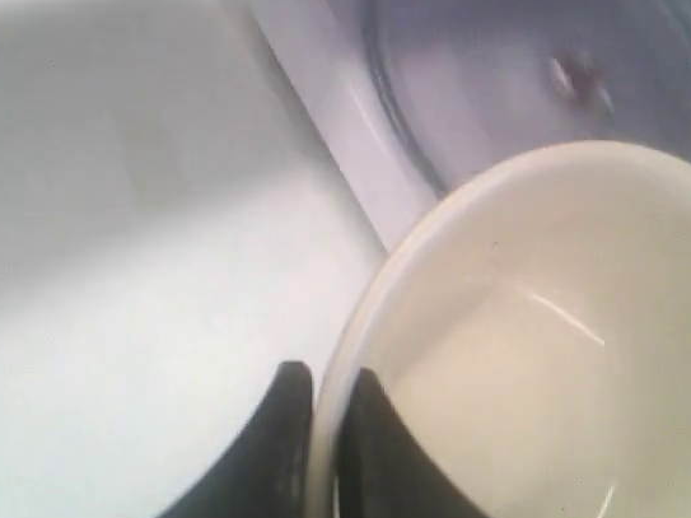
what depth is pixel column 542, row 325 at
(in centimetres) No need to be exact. Approximately 16 centimetres
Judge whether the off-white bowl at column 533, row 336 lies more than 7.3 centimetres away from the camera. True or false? True
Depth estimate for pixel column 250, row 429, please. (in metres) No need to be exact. Approximately 0.09 metres
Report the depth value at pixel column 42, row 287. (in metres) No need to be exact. Approximately 0.22 metres
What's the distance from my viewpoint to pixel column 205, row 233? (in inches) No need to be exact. Approximately 10 inches
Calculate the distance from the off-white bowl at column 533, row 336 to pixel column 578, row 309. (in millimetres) Approximately 14 millimetres
